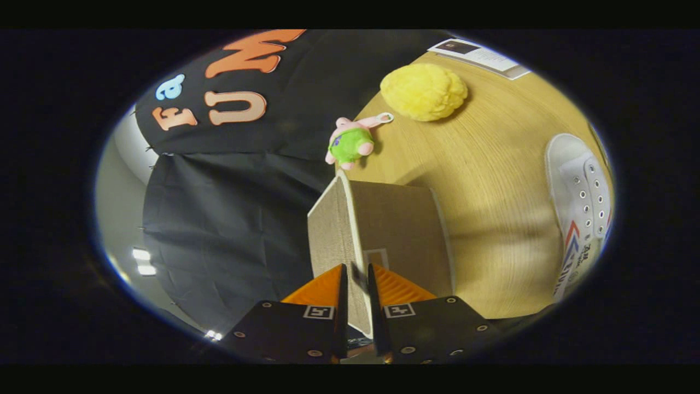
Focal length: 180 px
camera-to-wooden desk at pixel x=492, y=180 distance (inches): 8
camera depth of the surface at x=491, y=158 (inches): 8
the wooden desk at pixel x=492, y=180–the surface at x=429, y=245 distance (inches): 5
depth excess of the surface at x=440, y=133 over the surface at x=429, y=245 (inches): 2
